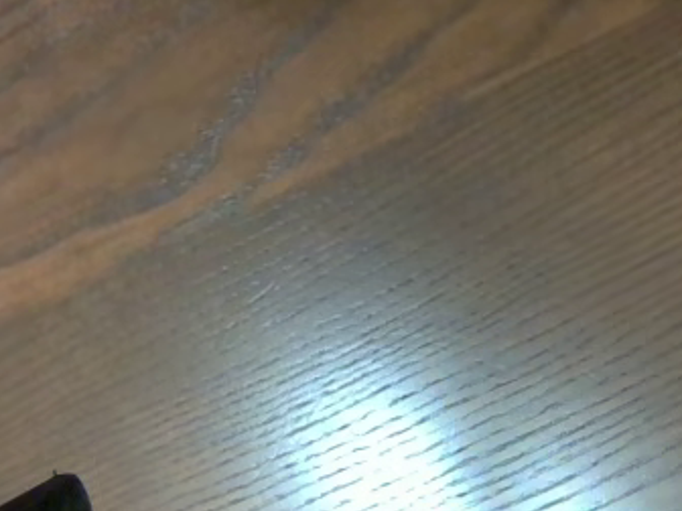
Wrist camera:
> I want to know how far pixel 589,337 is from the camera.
approx. 20.8 cm
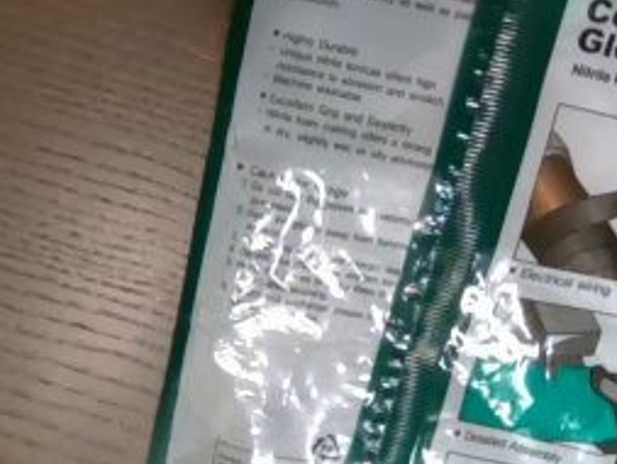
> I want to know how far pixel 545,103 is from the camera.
approx. 18.8 cm
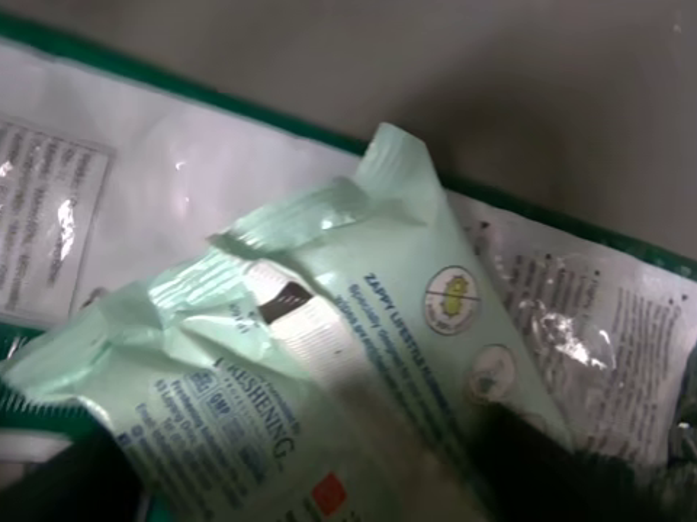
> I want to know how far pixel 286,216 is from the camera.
approx. 8.2 cm
